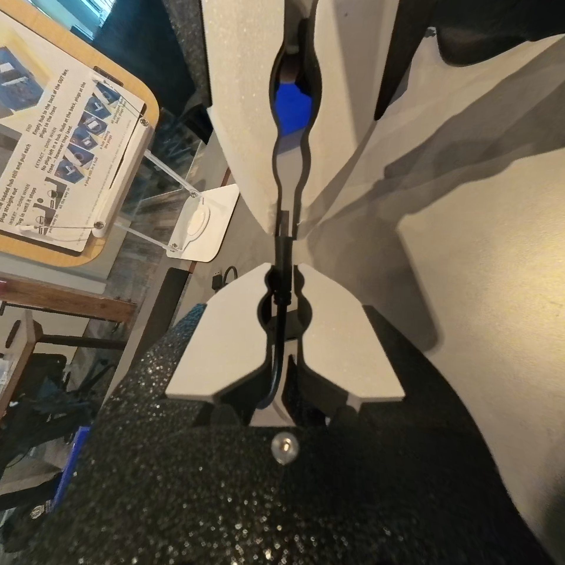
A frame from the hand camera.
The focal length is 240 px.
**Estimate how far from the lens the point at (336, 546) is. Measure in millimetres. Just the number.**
38

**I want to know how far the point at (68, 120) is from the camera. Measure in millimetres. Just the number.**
355

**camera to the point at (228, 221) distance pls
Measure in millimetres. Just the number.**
446

